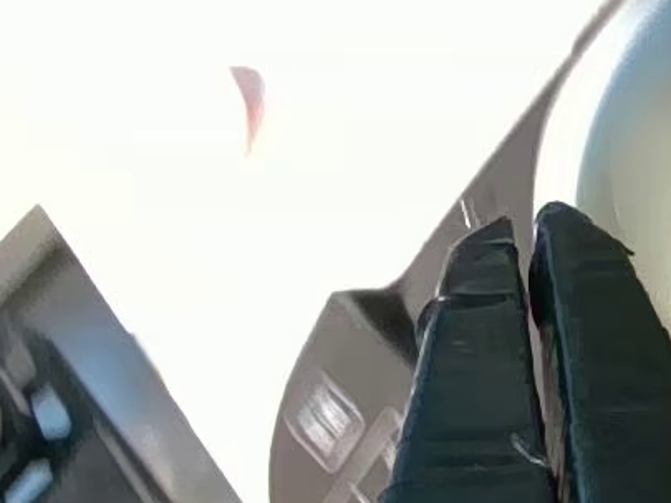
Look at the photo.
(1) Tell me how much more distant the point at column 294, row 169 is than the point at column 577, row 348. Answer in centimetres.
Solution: That's about 52.8 cm.
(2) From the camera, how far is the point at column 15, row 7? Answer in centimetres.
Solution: Roughly 88.1 cm from the viewpoint.
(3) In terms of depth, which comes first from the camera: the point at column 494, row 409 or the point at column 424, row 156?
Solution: The nearer one is the point at column 494, row 409.
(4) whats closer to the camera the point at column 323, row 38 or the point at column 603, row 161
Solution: The point at column 603, row 161 is nearer.
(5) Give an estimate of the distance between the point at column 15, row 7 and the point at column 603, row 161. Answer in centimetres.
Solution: approx 65.5 cm
